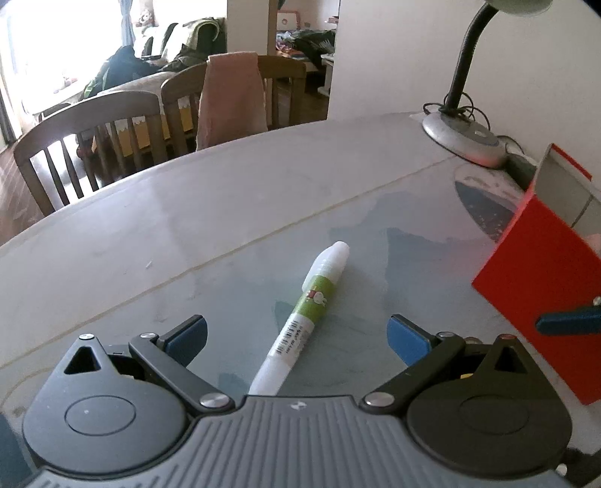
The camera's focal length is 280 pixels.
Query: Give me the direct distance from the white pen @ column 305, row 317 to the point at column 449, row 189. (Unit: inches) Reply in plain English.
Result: About 10.5 inches.
